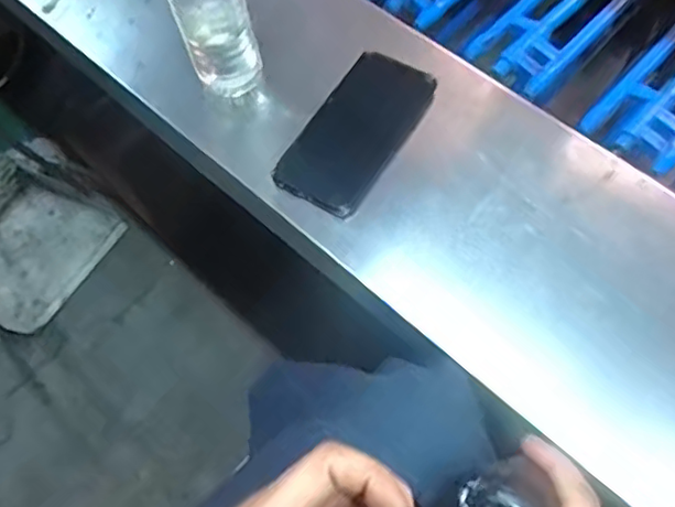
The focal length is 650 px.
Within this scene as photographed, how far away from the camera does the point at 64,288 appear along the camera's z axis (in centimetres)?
152.6

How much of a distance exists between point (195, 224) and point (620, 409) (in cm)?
116.5

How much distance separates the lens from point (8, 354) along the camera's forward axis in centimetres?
144.0

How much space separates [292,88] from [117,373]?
940 mm

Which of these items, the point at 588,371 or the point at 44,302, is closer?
the point at 588,371

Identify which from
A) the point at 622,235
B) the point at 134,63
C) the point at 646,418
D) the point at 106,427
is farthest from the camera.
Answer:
the point at 106,427

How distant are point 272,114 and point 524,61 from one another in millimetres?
264

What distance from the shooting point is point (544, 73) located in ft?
2.176

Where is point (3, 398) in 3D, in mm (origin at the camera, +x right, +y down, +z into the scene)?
(-701, 305, 1423)

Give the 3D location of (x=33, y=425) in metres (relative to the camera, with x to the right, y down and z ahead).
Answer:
(-0.622, 0.354, 1.382)

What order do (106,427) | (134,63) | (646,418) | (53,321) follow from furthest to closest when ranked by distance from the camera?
1. (53,321)
2. (106,427)
3. (134,63)
4. (646,418)

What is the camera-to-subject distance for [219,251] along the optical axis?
1452 millimetres

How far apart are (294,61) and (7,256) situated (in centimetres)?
123.5

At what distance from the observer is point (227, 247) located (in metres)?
1.451

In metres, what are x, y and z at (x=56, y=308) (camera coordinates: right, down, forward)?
(-0.622, 0.121, 1.494)

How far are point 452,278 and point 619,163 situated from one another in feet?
0.624

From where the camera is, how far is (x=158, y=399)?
1.325 m

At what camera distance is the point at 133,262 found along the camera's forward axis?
1.476 m

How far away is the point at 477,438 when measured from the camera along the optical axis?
1.428 feet

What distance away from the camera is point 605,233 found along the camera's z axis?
0.539 metres

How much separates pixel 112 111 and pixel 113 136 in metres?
0.054

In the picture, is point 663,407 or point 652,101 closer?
point 663,407

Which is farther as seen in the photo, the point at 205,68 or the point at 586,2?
the point at 586,2
